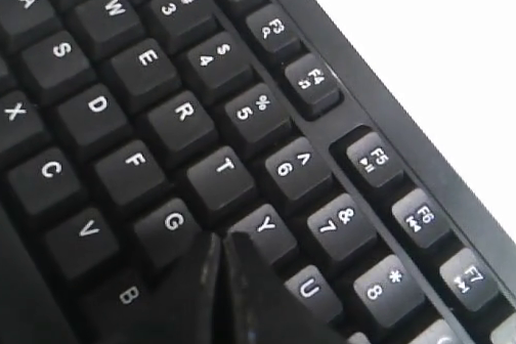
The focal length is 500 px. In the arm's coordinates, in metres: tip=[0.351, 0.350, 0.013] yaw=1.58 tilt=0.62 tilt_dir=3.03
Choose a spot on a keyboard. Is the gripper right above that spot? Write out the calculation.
Keyboard: at (109, 93)
Going straight down, the gripper lands at: (219, 296)
Offset right in the image ≈ -0.031 m
Offset up in the image ≈ 0.052 m
Image right, in the arm's axes = (cos(yaw), sin(yaw)) = (cos(1.58), sin(1.58)) = (-0.009, 1.000)
Image up, in the arm's axes = (-sin(yaw), cos(yaw)) = (-1.000, -0.009)
Move = offset right × image right + offset up × image up = -0.031 × (-0.009, 1.000) + 0.052 × (-1.000, -0.009) = (-0.052, -0.031) m
Goal = tip + move = (0.351, 0.350) + (-0.052, -0.031) = (0.299, 0.319) m
Length of the move = √((-0.052)² + (-0.031)²) = 0.061 m
Lined up (within 0.02 m)? 0.061 ≥ 0.02, so no
